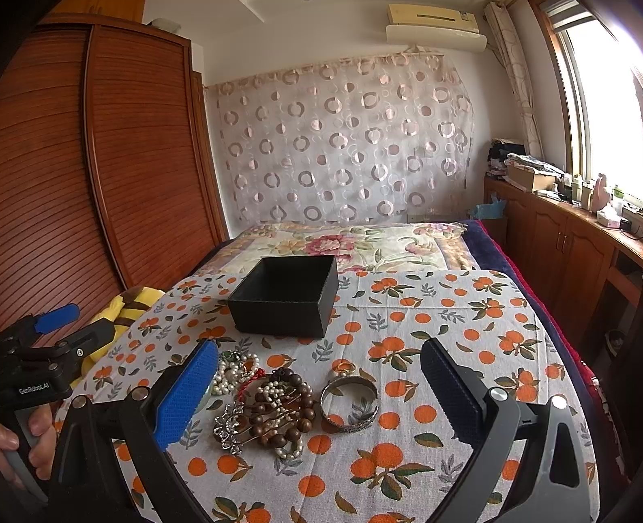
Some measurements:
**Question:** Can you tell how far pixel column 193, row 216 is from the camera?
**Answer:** Approximately 4.0 feet.

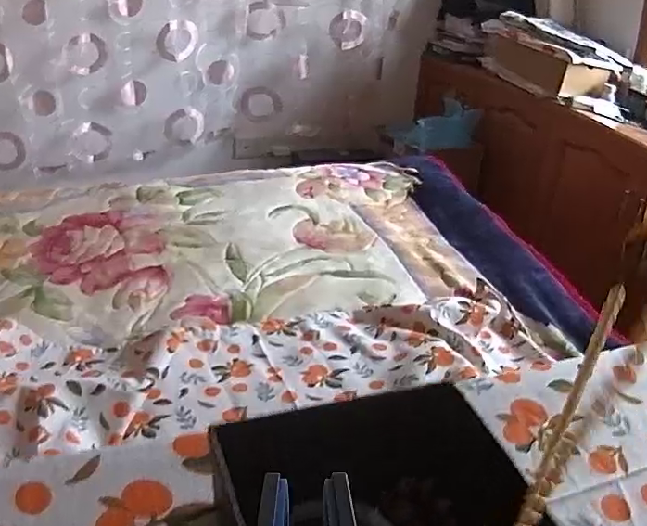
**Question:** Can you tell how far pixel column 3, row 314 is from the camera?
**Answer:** Approximately 2.7 feet.

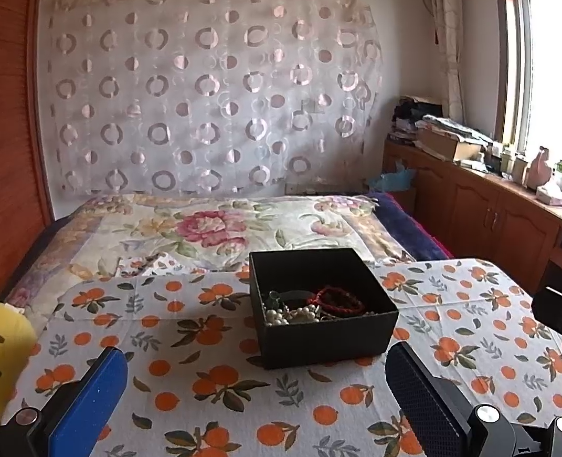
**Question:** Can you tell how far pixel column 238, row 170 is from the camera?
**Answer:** Approximately 7.1 feet.

